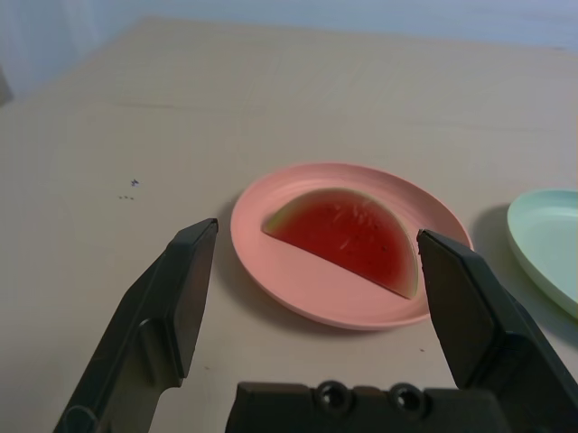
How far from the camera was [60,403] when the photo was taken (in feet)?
0.613

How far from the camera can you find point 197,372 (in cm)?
20.4

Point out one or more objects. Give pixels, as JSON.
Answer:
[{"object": "wedge", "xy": [349, 240]}]
